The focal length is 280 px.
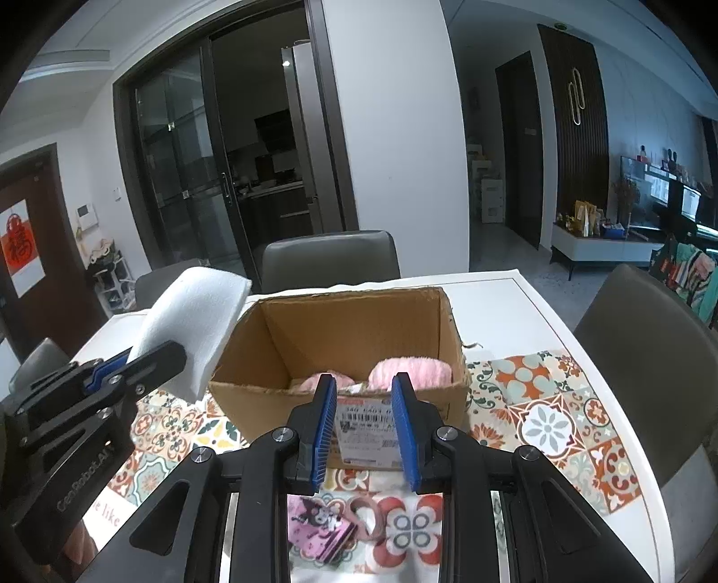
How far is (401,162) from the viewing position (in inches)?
47.06

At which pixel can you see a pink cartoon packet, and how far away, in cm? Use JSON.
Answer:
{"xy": [321, 528], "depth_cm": 19.5}

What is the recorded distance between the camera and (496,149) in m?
2.79

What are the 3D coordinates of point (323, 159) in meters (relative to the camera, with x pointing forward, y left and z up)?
(1.325, 0.212, 0.802)

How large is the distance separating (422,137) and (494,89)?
2.58 meters

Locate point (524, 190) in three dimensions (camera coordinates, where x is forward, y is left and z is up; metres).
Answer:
(2.455, -1.761, 1.294)

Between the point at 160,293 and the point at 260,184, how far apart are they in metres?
3.13

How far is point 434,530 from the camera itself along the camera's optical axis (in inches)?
7.96

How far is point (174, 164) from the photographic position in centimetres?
129.9

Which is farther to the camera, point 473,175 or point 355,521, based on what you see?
point 473,175

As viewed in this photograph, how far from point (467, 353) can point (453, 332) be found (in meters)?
0.20

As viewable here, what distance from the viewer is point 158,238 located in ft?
5.16

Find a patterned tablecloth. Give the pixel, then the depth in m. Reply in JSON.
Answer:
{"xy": [552, 422], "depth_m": 0.273}

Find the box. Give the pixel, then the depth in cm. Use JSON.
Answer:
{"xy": [340, 323], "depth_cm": 33.7}

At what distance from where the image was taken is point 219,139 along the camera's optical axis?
1.22 m

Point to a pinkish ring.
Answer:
(366, 515)

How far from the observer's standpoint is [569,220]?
1.74 meters

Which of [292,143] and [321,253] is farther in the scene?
[292,143]

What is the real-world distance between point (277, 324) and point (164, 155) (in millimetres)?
1826

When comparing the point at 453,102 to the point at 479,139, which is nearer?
the point at 453,102

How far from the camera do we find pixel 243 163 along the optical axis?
3.17m
